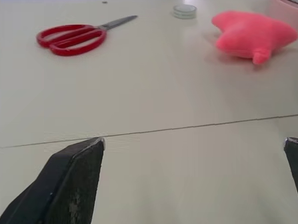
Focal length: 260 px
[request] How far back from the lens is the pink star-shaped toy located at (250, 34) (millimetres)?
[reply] Somewhere near 319 millimetres.
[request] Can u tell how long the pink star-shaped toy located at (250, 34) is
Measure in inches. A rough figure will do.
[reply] Approximately 4 inches.
